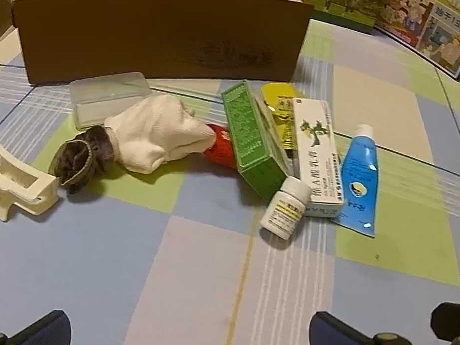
- Which would turn out longer in real life, the small white bottle or the white carton @ 317,159?
= white carton
- is the brown box @ 154,10 left or right of the small white bottle in this picture?
= left
- So in this shot, is the white carton @ 317,159 right or left of the brown box @ 154,10?
= right
